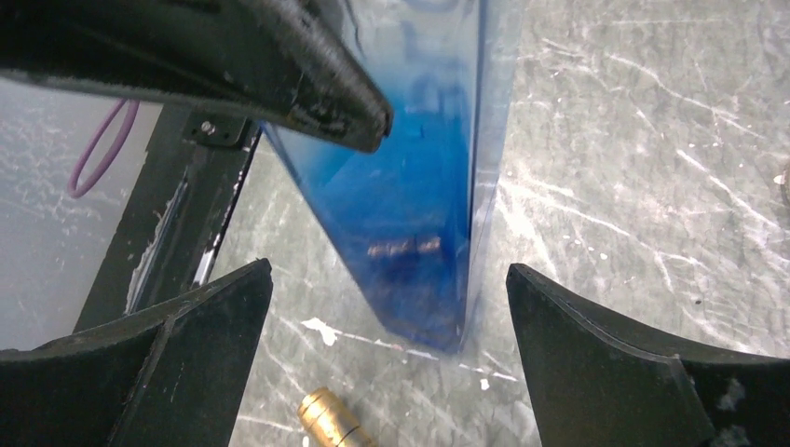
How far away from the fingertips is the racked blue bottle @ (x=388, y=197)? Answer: Around 0.039 m
